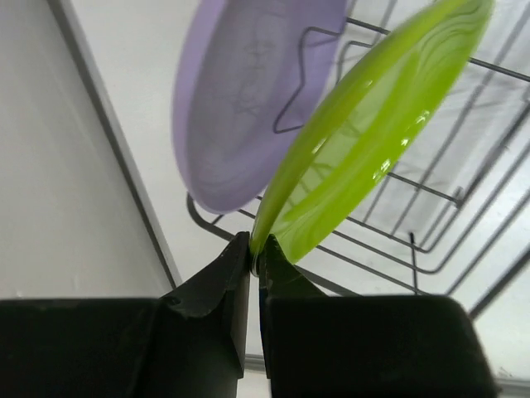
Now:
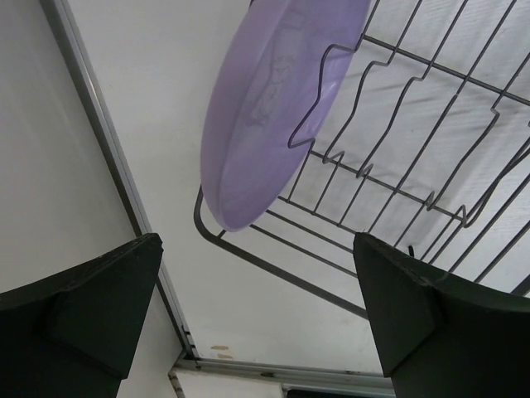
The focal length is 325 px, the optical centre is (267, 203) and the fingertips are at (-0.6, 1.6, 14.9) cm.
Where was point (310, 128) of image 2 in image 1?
[300, 114]
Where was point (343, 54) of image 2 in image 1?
[328, 39]
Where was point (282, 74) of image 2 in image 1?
[261, 58]
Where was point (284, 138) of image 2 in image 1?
[270, 123]
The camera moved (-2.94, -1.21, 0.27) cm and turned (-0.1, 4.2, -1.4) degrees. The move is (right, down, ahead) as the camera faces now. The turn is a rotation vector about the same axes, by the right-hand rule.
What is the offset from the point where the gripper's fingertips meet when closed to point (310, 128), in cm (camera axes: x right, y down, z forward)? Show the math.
In image 1: (300, 114)
Lens distortion: small
Without the rotation = (300, 114) rotated by (0.1, -4.2, 1.4) degrees = (278, 114)
Shift in x = 278 − 310 = -32 px
Pixels from centre = 278 − 267 = 11 px
Depth = (focal length × move right − pixels from centre × move ahead) / shift = (325 × (-2.94) − 11 × 0.27) / (-32) = (-955.5 − 2.97) / (-32) = -958.47 / (-32) = 30.0 cm
Right of the camera = (x − centre x) × depth / focal length = (310 − 267) × 30.0 / 325 = 4.0 cm
Down from the camera = (y − centre y) × depth / focal length = (128 − 203) × 30.0 / 325 = -6.9 cm
From the fingertips = (right, down, depth) − fingertips = (4.0, -6.9, 30.0) − (-0.6, 1.6, 14.9) = (4.6, -8.5, 15.1) cm
Between the fingers? no
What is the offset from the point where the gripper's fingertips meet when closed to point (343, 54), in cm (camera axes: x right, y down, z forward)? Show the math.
In image 1: (328, 39)
Lens distortion: small
Without the rotation = (328, 39) rotated by (0.1, -4.2, 1.4) degrees = (308, 41)
Shift in x = 308 − 343 = -35 px
Pixels from centre = 308 − 267 = 41 px
Depth = (focal length × move right − pixels from centre × move ahead) / shift = (325 × (-2.94) − 41 × 0.27) / (-35) = (-955.5 − 11.07) / (-35) = -966.57 / (-35) = 27.6 cm
Right of the camera ≈ 6.5 cm
Down from the camera ≈ -12.8 cm
From the fingertips = (right, down, depth) − fingertips = (6.5, -12.8, 27.6) − (-0.6, 1.6, 14.9) = (7.1, -14.4, 12.7) cm
Between the fingers? no
